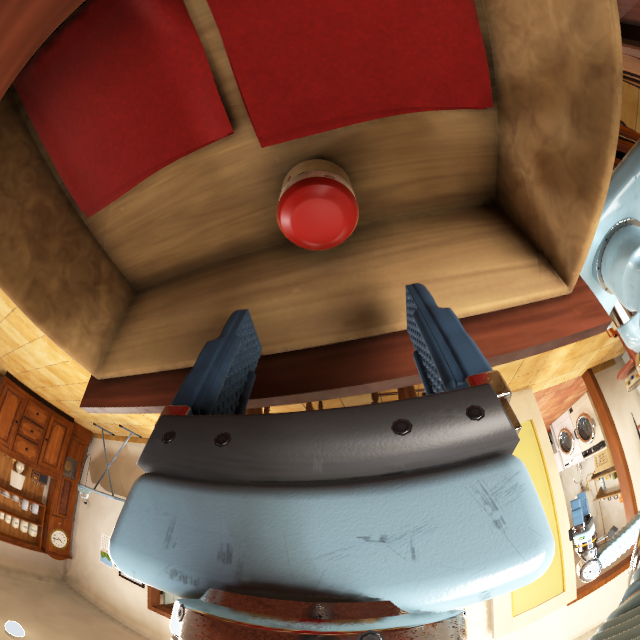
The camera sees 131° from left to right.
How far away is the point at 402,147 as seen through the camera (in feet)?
0.67

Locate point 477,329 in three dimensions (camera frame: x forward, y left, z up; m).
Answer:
(0.168, -0.105, -0.006)

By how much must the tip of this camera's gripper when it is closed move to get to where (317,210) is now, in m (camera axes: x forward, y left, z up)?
(0.034, 0.007, 0.076)

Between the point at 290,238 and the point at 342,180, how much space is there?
0.06 metres

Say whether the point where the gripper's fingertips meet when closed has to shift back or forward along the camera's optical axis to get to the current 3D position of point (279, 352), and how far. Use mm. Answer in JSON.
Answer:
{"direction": "forward", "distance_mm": 43}

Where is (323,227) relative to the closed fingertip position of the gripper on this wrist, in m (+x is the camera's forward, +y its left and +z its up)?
(0.045, 0.002, 0.067)

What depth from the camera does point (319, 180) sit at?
0.18 meters

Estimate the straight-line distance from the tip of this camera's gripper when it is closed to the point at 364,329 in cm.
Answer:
3.9

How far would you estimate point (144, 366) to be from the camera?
0.22 meters

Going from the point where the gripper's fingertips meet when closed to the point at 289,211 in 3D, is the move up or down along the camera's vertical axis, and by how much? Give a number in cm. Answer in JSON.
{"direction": "up", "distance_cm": 7.6}

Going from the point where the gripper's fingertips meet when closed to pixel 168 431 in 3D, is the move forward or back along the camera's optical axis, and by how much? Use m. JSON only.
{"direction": "back", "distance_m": 0.087}

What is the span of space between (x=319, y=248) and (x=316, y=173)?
0.193 ft

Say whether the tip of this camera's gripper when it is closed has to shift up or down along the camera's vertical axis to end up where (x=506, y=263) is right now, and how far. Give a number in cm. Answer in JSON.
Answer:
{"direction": "up", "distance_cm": 4.4}

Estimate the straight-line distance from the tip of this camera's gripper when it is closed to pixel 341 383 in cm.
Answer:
4.5

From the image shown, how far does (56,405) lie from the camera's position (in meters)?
2.35

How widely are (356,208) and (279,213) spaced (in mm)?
56

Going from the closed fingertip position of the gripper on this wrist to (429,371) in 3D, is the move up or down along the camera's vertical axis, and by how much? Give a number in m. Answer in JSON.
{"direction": "down", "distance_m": 0.022}

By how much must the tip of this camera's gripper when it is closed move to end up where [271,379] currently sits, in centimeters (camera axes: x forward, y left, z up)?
(3.4, 3.8, -4.1)

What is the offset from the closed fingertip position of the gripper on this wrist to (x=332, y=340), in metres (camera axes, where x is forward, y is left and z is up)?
(0.034, -0.003, -0.014)

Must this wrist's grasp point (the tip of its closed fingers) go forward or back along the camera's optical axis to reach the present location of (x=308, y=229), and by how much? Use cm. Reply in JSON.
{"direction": "forward", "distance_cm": 4.6}
